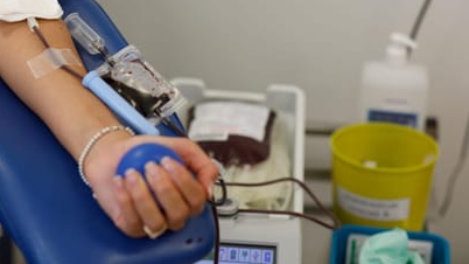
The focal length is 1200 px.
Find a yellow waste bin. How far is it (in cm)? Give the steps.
Location: (382, 174)
Opposite edges: (358, 124), (408, 229)
Span in pixels = sqrt((408 - 358)^2 + (229 - 124)^2) = 116 px
Physical span ≈ 16.6 cm
Depth = focal length * physical span / span in pixels = 1200 * 16.6 / 116 = 171.7 cm
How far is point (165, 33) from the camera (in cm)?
201.2
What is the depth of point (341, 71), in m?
1.982
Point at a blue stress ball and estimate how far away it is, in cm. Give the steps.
Location: (145, 157)
Opposite edges: (118, 164), (173, 151)
Span in pixels = sqrt((173 - 118)^2 + (164 - 151)^2) = 57 px
Physical span ≈ 5.3 cm
Depth = focal length * physical span / span in pixels = 1200 * 5.3 / 57 = 111.6 cm
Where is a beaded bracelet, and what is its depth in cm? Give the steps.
Location: (92, 144)
Opposite edges: (78, 172), (117, 125)
Span in pixels = sqrt((117 - 78)^2 + (172 - 125)^2) = 61 px
Physical span ≈ 6.1 cm
Depth = focal length * physical span / span in pixels = 1200 * 6.1 / 61 = 120.0 cm
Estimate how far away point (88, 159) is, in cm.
119.6
